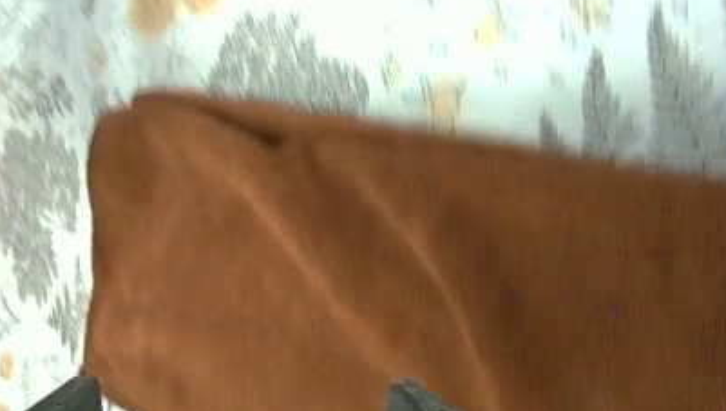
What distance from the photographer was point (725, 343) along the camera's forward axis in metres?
0.191

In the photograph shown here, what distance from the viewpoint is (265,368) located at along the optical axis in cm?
28.6

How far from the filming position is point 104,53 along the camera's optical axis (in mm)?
398

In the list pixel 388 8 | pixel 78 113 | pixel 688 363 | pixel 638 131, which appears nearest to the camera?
pixel 688 363

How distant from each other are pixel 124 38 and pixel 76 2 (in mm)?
56

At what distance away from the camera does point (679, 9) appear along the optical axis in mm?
217

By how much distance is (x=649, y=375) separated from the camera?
20.2cm

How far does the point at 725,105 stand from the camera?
0.207m

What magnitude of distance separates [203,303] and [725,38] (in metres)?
0.197

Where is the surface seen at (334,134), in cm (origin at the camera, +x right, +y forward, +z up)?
(-1.1, 28.4, 2.4)

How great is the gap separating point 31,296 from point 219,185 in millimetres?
201

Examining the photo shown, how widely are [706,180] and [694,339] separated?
39mm

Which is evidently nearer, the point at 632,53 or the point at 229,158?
the point at 632,53

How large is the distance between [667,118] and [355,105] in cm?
10.6

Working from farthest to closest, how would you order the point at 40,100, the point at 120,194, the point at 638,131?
the point at 40,100, the point at 120,194, the point at 638,131

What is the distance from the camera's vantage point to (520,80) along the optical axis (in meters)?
0.244

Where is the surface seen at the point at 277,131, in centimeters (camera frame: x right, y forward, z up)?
(-3.3, 30.3, 2.8)

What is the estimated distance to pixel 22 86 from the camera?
46.1 cm

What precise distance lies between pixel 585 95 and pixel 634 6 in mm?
25

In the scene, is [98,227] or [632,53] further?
[98,227]

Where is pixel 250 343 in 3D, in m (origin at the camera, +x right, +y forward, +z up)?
(-0.043, 0.291, -0.052)

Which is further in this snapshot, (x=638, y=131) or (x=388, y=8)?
(x=388, y=8)

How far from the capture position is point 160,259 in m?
0.331
